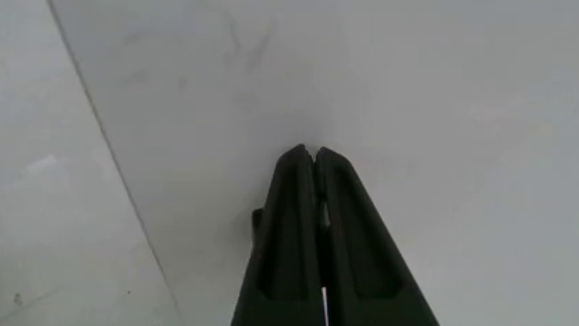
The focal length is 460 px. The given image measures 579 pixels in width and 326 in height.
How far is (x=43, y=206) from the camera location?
36.37 inches

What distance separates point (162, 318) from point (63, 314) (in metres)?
0.17

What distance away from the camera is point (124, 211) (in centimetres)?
93.7

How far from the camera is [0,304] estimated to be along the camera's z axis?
0.80 meters

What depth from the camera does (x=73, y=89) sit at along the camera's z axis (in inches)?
44.02

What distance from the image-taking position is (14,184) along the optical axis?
3.109ft

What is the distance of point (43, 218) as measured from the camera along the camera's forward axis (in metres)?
0.91

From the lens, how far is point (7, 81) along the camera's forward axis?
1.12m

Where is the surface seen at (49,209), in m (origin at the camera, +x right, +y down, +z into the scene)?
(-0.485, 0.096, 0.923)

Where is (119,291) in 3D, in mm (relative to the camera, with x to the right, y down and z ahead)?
(-309, 236, 829)

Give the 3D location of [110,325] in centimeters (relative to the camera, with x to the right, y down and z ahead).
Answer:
(-31.0, 28.4, 78.9)

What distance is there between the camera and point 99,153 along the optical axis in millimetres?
1014

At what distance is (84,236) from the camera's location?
0.89 m

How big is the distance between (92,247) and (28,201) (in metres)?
0.18

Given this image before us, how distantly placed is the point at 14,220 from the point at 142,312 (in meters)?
0.34
